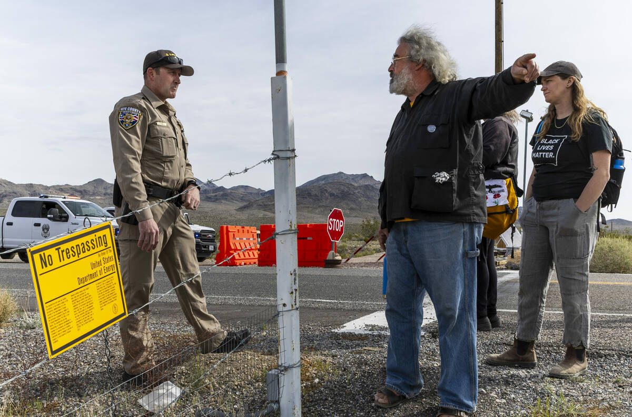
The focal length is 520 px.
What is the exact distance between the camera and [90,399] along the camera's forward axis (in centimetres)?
319

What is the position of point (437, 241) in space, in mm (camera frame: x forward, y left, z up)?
(2816, -666, -180)

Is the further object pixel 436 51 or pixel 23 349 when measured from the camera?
pixel 23 349

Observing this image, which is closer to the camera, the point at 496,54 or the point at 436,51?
the point at 436,51

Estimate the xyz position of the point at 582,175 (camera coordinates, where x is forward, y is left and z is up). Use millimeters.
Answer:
(3418, -1767, 218)

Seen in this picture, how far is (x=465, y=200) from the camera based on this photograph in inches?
110

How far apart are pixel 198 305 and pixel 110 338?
1.61 metres

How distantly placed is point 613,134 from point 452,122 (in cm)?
156

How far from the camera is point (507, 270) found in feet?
36.7

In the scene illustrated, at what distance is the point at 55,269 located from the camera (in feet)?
6.68

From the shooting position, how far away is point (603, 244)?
521 inches

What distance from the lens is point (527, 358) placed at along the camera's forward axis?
3.65m

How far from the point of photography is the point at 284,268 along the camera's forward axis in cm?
269

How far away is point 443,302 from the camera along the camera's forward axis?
2.81m

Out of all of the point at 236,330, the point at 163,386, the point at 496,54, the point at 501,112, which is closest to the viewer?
the point at 501,112

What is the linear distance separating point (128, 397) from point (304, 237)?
1116 centimetres

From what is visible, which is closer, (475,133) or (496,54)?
(475,133)

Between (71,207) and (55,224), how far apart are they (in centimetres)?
68

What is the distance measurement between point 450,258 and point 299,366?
99 centimetres

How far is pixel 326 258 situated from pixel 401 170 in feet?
36.2

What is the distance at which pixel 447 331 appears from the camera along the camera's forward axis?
112 inches

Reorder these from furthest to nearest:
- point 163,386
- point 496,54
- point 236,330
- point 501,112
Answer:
point 496,54
point 236,330
point 163,386
point 501,112

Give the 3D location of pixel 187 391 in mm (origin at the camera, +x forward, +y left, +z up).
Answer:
(3148, 786, -1117)
